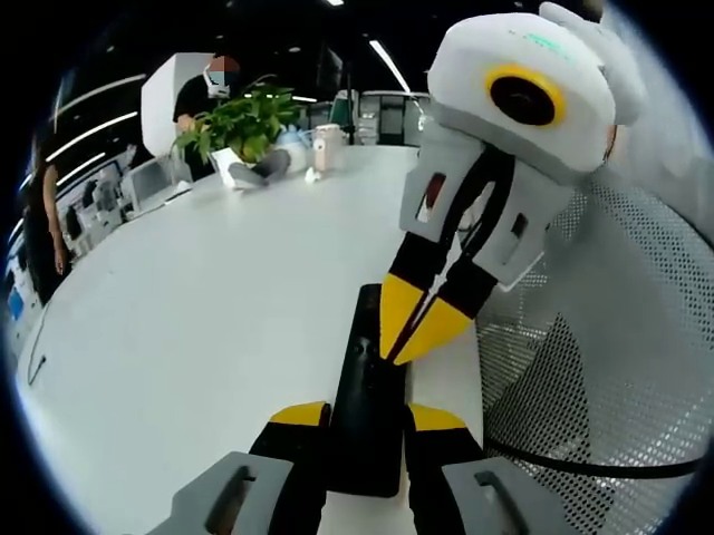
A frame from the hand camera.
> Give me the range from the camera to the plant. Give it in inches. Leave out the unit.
16.3
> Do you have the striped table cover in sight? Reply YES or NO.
NO
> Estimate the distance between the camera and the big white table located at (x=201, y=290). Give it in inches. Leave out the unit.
8.2
